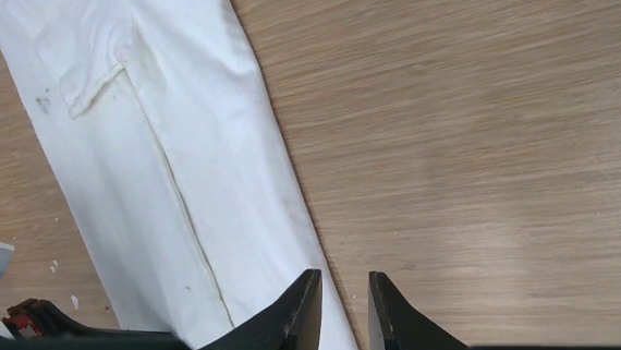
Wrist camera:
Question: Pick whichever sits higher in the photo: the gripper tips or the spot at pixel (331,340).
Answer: The gripper tips

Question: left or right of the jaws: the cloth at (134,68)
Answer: Left

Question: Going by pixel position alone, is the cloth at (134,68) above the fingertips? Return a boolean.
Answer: True

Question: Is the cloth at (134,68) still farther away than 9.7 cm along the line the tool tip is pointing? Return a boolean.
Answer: True

